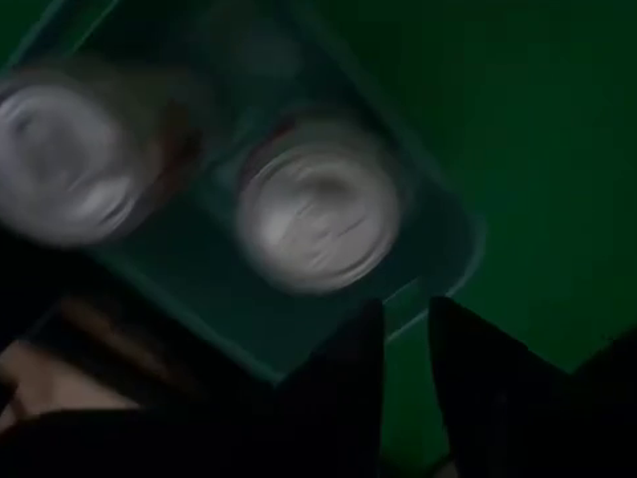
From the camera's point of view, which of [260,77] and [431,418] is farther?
[431,418]

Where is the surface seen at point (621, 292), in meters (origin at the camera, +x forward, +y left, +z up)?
(0.310, -0.236, -0.042)

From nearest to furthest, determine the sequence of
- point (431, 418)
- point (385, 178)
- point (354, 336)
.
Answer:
1. point (354, 336)
2. point (385, 178)
3. point (431, 418)

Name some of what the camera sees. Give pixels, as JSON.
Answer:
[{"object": "translucent blue-grey bin", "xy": [454, 237]}]

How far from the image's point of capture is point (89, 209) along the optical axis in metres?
0.157

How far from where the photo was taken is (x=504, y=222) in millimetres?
288

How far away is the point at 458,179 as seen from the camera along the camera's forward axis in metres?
0.276

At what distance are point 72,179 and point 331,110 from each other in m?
0.150

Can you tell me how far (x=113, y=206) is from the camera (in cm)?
15.6

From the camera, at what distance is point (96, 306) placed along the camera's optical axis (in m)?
0.316

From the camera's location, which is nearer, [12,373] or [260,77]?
[260,77]

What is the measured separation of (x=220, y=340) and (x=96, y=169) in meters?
0.125

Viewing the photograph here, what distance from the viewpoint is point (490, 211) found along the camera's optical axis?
28.5 centimetres

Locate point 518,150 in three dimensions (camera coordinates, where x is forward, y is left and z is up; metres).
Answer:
(0.267, -0.129, 0.057)

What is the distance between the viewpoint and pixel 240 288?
274mm

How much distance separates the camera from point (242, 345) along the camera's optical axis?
247 millimetres

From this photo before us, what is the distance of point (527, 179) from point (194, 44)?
0.220 meters

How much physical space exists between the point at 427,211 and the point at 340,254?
13.8 cm
